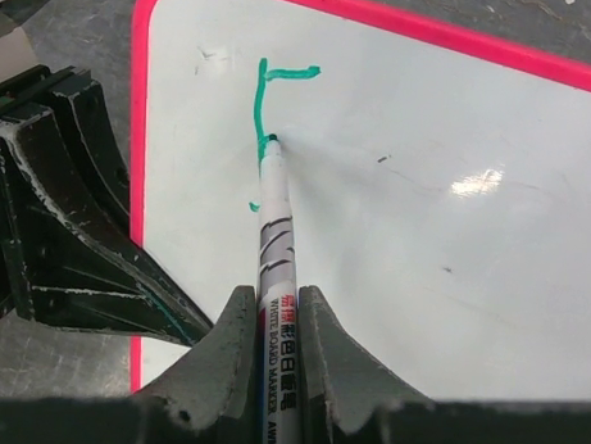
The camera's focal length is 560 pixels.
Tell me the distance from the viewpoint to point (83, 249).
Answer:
About 221 mm.
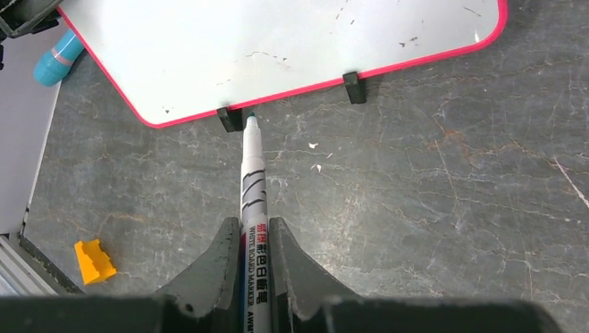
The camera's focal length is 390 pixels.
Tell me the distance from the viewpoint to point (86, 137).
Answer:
About 605 mm.
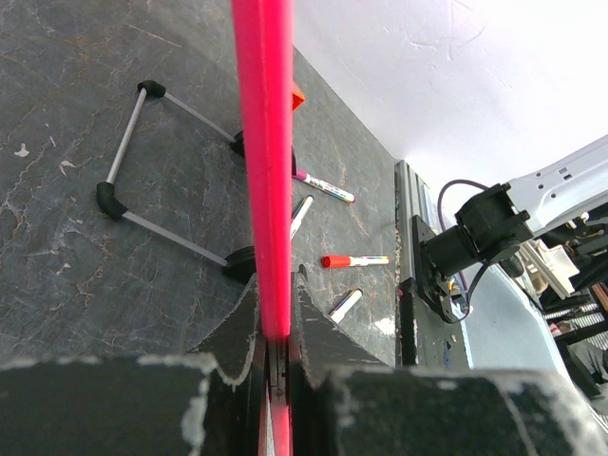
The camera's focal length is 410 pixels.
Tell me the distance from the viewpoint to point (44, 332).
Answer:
About 190 mm.
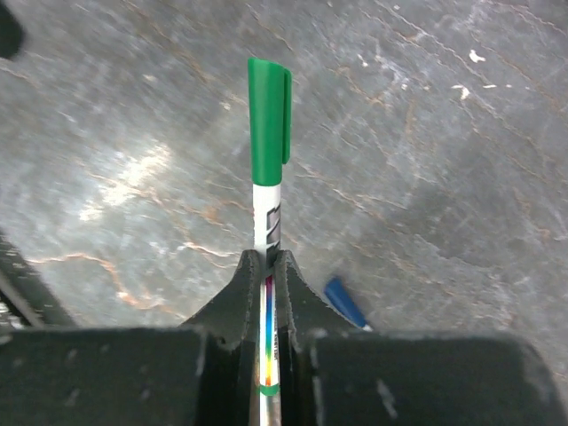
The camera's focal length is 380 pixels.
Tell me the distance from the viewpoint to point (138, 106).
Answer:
About 272 mm.
